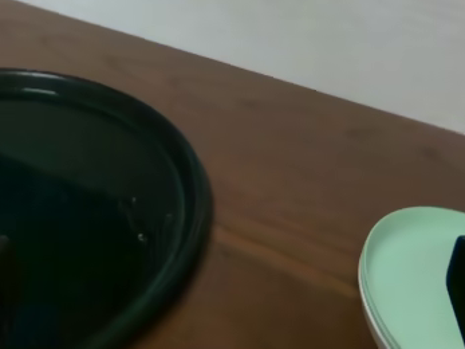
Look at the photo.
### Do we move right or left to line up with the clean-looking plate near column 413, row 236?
right

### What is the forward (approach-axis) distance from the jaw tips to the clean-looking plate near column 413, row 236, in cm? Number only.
21.0

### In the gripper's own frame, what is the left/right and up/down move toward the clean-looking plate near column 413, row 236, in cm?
15.1 to the right / 16.6 down

